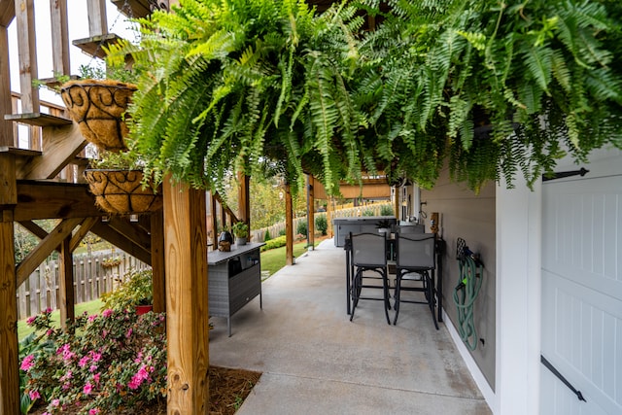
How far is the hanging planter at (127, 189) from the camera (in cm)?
145.8
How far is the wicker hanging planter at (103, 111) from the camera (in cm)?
103.7
